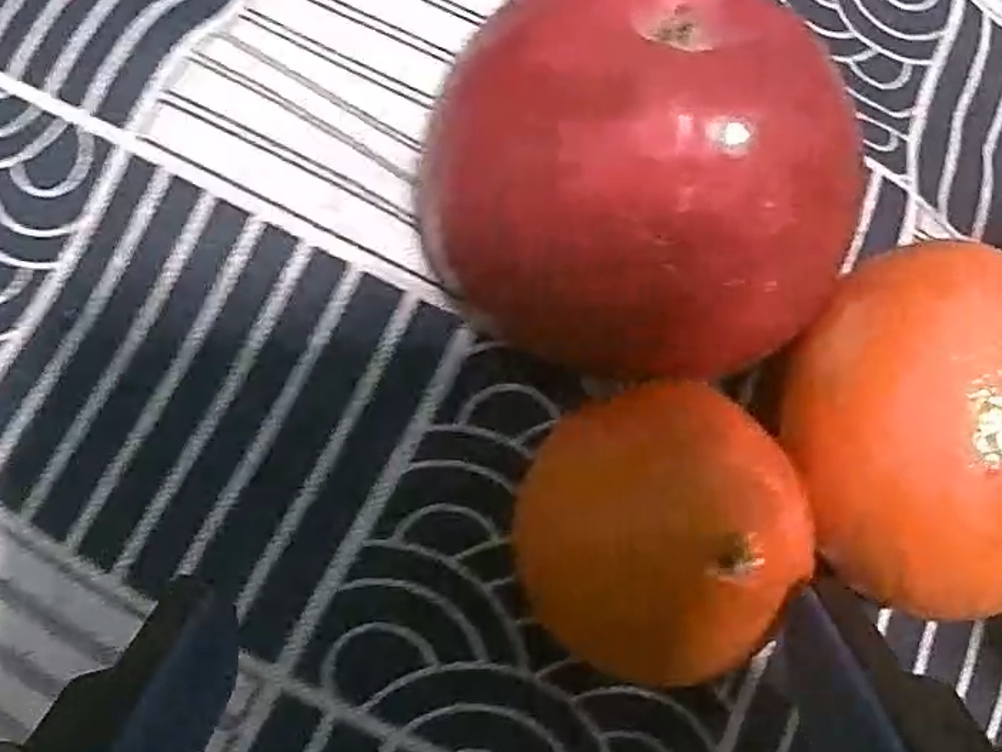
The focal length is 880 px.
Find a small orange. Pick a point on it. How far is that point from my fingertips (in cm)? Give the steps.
Where the fingertips would meet: at (504, 581), depth ≈ 13.1 cm
Small orange: at (663, 532), depth ≈ 11.2 cm
Ahead = object depth - fingertip depth = 11.2 - 13.1 = -1.9 cm
Right of the fingertips ≈ 2.1 cm
Down from the fingertips ≈ -1.1 cm
Straight-line distance = √(ahead² + right² + down²) = √((-1.9)² + 2.1² + (-1.1)²) = 3.0 cm
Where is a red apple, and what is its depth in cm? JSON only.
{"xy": [640, 161], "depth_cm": 11.2}
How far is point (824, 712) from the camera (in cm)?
9.6
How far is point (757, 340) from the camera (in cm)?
12.5
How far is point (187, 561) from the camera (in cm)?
13.6
